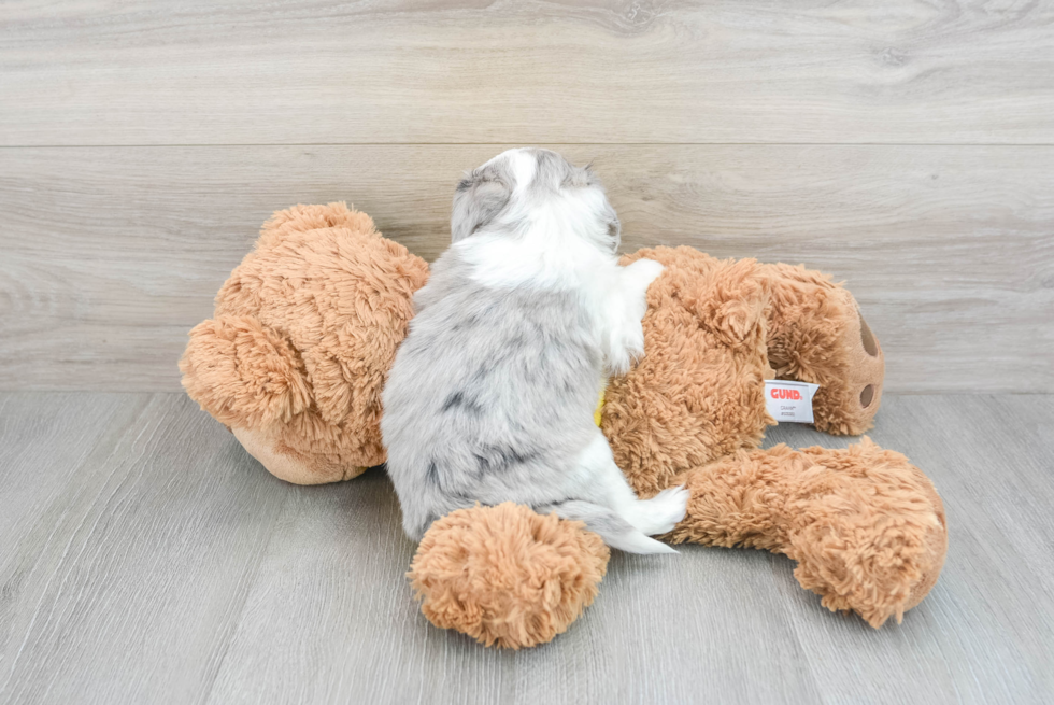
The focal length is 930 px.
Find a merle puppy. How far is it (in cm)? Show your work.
Pixel: (523, 358)
Edge pixels: (516, 501), (529, 149)
Span in the image = √((529 - 516)² + (501 - 149)²) = 352 px
Actual span ≈ 20.3 cm
Depth = focal length × actual span / span in the image = 930 × 20.3 / 352 = 53.6 cm
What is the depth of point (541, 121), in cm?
62.7
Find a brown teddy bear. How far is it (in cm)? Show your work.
Pixel: (653, 424)
Edge pixels: (190, 343), (938, 499)
Span in the image = √((938 - 190)² + (499 - 343)²) = 764 px
Actual span ≈ 46.7 cm
Depth = focal length × actual span / span in the image = 930 × 46.7 / 764 = 56.8 cm
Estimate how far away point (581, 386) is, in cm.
53.9
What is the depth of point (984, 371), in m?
0.709
